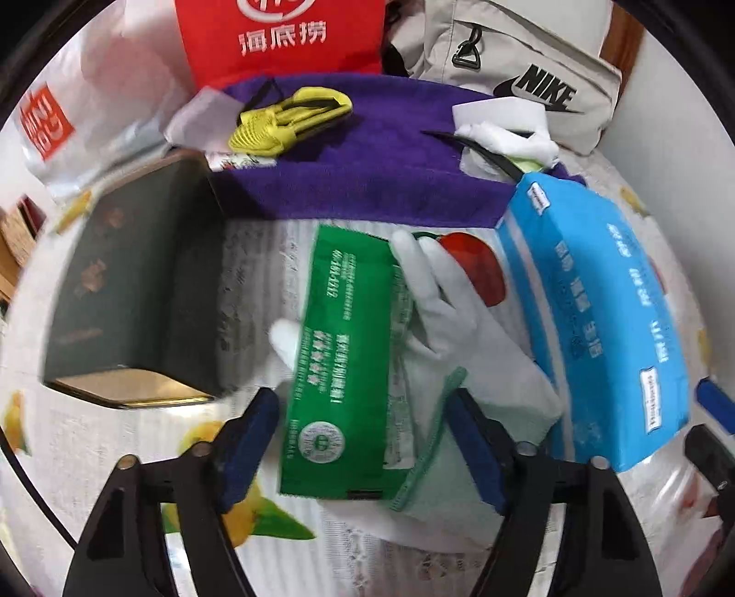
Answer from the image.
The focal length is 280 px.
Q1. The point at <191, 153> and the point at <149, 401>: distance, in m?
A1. About 0.128 m apart.

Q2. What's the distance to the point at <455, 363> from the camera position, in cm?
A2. It's roughly 12.4 cm from the lens.

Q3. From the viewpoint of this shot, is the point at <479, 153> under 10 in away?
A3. yes

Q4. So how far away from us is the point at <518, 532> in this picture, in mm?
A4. Estimated at 41 mm.

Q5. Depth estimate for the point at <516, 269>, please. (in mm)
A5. 149 mm.

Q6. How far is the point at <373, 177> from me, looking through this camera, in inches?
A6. It's roughly 5.5 in from the lens.

